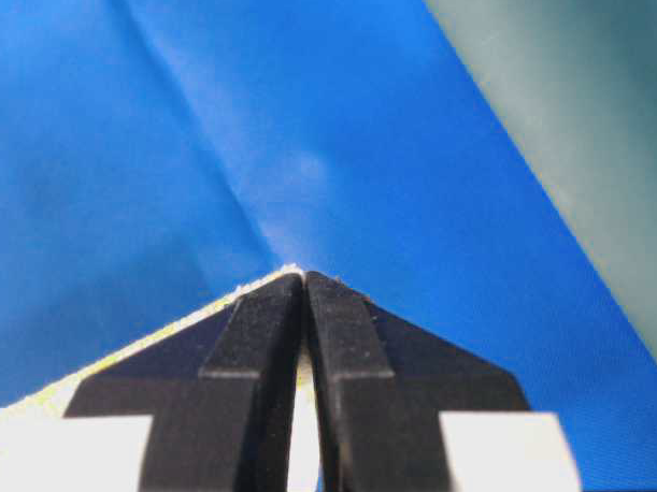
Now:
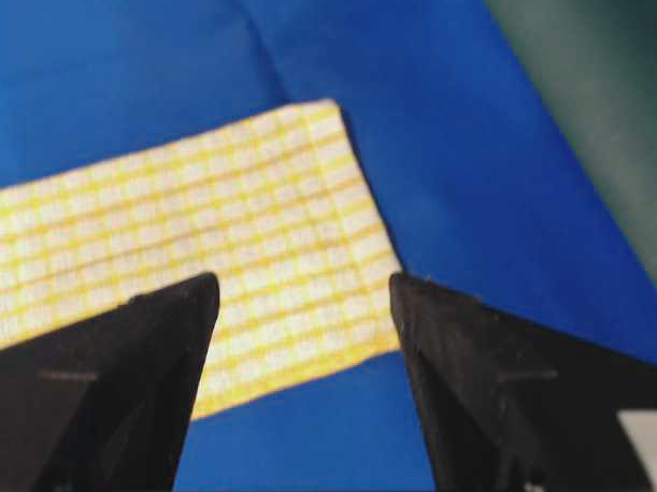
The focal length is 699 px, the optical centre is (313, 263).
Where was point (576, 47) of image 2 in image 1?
out of view
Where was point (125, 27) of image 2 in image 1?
out of view
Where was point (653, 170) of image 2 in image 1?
[522, 88]
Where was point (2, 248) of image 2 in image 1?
out of view
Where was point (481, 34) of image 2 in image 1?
out of view
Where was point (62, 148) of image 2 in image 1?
out of view
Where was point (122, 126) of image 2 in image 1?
out of view
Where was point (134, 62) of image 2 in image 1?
out of view
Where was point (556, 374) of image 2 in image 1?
on the gripper
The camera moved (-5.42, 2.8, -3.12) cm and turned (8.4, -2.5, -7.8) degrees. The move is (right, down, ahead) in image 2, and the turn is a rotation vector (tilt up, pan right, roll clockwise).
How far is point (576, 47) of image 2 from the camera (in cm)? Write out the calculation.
Match in image 1: out of view, so can't triangulate
Estimated depth ≈ 36.5 cm
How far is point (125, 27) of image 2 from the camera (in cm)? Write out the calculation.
Match in image 1: out of view, so can't triangulate
Estimated depth ≈ 38.9 cm
